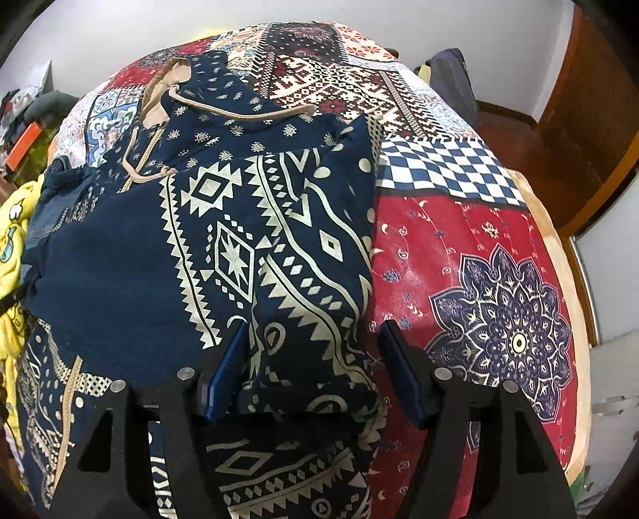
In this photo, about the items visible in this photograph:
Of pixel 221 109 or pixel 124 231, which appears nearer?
pixel 124 231

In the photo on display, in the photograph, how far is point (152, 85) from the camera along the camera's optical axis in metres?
0.29

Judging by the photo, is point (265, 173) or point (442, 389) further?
point (265, 173)

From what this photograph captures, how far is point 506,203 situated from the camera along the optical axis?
146 mm

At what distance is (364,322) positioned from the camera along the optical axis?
10.8 centimetres

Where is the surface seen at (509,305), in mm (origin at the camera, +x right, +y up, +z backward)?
(113, -24, -106)

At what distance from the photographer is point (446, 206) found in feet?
0.47

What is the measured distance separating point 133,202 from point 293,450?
182mm

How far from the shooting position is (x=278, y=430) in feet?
0.31

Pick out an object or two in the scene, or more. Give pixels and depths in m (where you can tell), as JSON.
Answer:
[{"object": "navy hoodie", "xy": [224, 248], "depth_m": 0.131}, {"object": "wooden door", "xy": [578, 119]}, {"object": "patchwork bedspread", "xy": [459, 260], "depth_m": 0.124}]

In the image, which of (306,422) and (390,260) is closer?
(306,422)

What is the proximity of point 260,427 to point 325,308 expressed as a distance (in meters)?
0.07

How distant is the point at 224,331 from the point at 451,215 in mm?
152

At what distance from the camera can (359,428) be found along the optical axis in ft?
0.28

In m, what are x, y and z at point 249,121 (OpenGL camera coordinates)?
(-0.049, 0.110, -0.164)

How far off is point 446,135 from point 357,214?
0.614ft

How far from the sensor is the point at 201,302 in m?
0.12

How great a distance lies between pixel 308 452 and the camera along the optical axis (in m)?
0.09
